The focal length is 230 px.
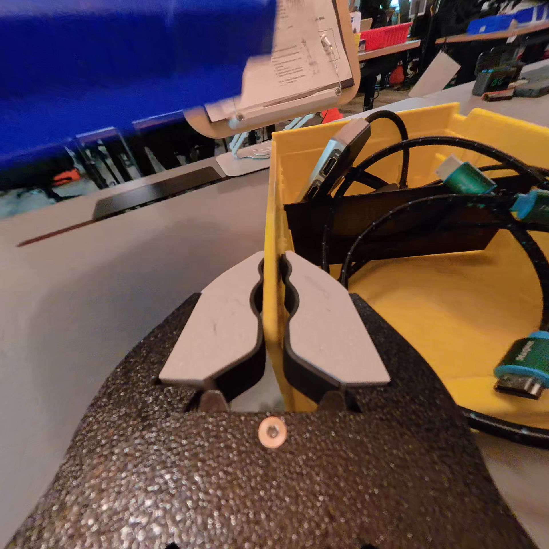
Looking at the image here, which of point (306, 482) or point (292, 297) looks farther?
point (292, 297)

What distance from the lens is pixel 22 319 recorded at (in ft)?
0.851

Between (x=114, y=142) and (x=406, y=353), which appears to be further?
(x=114, y=142)

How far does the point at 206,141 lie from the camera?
178.3cm

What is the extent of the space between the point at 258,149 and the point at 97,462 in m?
0.604

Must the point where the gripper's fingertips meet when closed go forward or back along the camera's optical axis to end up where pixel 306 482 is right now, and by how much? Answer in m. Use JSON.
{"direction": "back", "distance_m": 0.101}

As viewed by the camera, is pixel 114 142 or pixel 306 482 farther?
pixel 114 142

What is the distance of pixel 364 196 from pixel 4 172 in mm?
1854

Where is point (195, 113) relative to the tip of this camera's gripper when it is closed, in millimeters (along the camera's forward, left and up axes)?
(211, 121, 236)

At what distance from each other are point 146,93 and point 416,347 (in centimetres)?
23.0

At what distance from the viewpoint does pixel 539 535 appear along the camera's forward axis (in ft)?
0.345

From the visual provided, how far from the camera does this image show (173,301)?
0.246 m

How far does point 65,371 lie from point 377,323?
26.2cm

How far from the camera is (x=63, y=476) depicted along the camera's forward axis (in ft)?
0.151

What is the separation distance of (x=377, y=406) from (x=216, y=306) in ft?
0.198

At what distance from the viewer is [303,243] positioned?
214 mm

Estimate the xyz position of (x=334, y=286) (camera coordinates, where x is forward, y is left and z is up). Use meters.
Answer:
(0.098, -0.026, -0.005)

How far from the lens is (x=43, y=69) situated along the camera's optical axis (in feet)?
0.283

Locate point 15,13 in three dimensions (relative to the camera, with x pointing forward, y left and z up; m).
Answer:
(0.073, 0.082, 0.083)

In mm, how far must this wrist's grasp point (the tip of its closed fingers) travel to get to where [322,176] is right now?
82

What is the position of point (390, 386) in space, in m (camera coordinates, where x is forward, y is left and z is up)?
(0.062, -0.031, -0.030)

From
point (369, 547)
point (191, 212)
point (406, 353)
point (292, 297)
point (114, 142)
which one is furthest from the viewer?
point (114, 142)

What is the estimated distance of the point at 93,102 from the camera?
0.103m

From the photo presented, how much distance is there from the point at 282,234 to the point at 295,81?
37.8 cm

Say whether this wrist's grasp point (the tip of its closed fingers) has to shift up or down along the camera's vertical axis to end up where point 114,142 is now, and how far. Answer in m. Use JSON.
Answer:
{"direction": "up", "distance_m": 0.742}

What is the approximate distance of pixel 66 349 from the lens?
0.221 m

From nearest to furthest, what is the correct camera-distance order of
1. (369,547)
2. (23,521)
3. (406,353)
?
(369,547)
(406,353)
(23,521)
